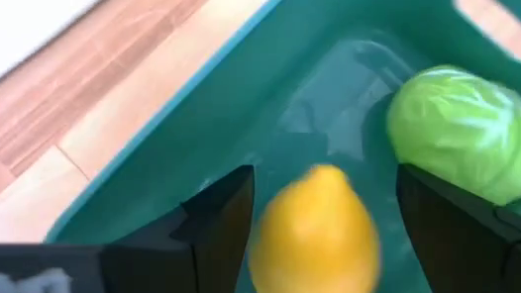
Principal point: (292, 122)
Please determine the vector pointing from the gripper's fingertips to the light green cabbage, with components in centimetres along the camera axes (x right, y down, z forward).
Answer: 4.6, -1.6, -0.4
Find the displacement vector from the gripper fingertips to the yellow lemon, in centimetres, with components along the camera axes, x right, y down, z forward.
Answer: -0.4, 1.9, -1.3
